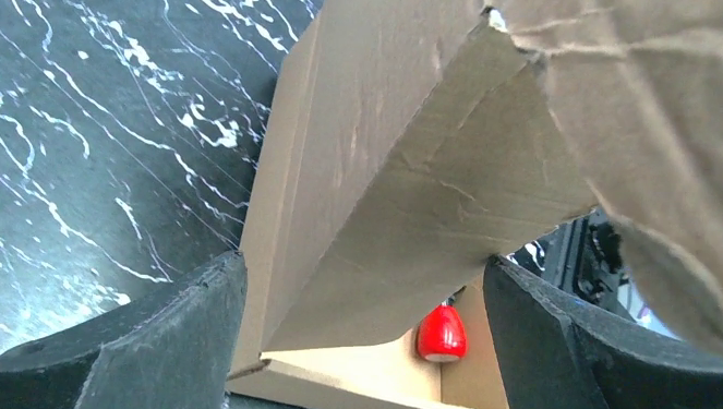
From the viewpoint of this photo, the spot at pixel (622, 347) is 0.07 m away.
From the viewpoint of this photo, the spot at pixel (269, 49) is 0.41 m away.
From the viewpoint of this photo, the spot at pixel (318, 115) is 0.20 m away.
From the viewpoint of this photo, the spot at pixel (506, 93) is 0.10 m away.
